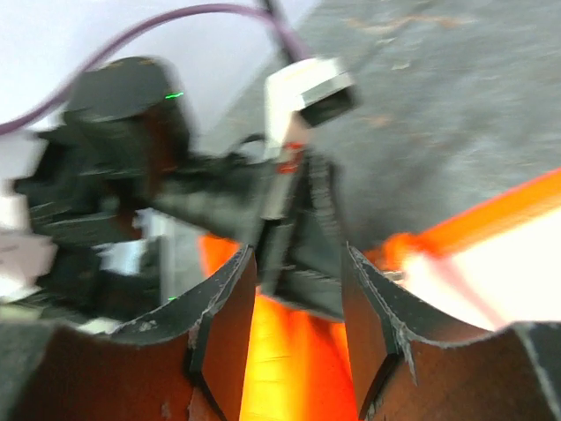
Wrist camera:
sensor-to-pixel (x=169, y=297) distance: 484 millimetres
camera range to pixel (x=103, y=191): 269 millimetres
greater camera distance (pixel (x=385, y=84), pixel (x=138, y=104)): pixel (x=385, y=84)
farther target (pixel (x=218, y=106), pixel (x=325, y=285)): pixel (x=218, y=106)
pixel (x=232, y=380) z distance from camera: 97 millimetres
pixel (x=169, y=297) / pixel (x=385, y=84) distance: 354 millimetres
